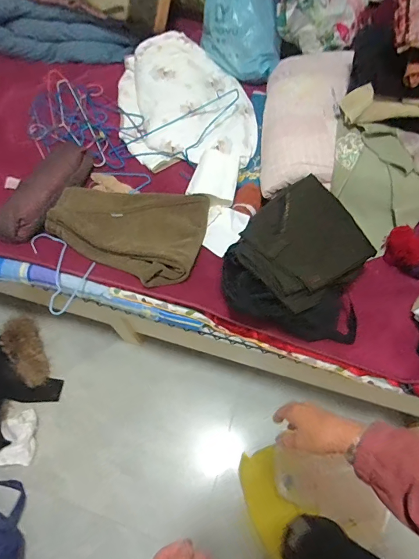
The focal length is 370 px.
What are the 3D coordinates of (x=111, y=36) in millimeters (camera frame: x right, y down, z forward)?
(-344, -849, 1312)

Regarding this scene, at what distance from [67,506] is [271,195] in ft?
3.638

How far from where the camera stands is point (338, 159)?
38.01 inches

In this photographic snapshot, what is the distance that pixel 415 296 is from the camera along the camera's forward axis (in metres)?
0.901

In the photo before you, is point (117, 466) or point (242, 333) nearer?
point (242, 333)

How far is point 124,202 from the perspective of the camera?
3.367 feet

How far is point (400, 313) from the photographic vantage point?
2.881 ft

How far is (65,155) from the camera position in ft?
3.690

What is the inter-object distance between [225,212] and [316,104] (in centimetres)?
39.1

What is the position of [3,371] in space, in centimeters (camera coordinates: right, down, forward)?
(-70.3, 31.6, 125.0)

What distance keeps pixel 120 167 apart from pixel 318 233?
66.6cm

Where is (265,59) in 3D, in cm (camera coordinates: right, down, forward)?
(18.0, -71.1, 122.2)

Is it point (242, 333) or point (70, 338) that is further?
point (70, 338)

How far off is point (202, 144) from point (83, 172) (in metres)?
0.367

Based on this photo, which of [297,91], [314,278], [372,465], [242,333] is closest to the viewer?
[372,465]

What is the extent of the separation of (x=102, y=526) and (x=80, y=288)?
73.7cm

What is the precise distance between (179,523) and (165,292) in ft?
2.384

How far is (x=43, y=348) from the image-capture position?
1307 mm

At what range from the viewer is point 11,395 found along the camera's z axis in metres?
1.237

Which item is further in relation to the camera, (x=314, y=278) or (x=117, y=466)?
(x=117, y=466)

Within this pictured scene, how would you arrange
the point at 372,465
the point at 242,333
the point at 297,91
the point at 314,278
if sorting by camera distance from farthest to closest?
the point at 297,91 > the point at 242,333 > the point at 314,278 > the point at 372,465

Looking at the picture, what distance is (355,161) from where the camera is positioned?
961 mm

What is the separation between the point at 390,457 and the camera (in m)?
0.427
